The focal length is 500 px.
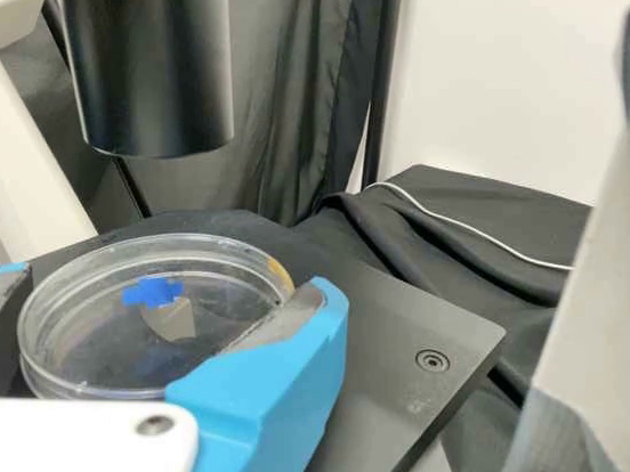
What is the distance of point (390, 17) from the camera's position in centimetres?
83.0

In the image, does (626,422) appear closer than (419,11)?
Yes

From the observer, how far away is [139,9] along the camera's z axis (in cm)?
12.0

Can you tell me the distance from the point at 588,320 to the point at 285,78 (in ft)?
2.83

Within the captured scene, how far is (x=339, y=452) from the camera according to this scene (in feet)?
0.36

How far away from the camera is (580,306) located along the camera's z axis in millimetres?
65

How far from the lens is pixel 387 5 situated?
32.44 inches

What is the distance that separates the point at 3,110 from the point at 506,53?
0.72 m

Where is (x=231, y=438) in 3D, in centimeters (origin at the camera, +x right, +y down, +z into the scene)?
(-1.2, 2.9, 7.1)

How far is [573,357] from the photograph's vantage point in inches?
2.68

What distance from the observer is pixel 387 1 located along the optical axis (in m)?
0.82

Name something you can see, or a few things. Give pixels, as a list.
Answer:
- dark stage plate (376, 368)

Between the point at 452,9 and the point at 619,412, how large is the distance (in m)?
0.84

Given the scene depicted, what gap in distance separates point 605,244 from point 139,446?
0.06 m

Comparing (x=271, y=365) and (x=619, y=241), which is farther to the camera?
(x=271, y=365)

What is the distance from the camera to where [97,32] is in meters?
0.12

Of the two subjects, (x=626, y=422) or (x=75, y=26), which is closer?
(x=626, y=422)

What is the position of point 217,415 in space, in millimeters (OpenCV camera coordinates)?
(-14, 26, 72)
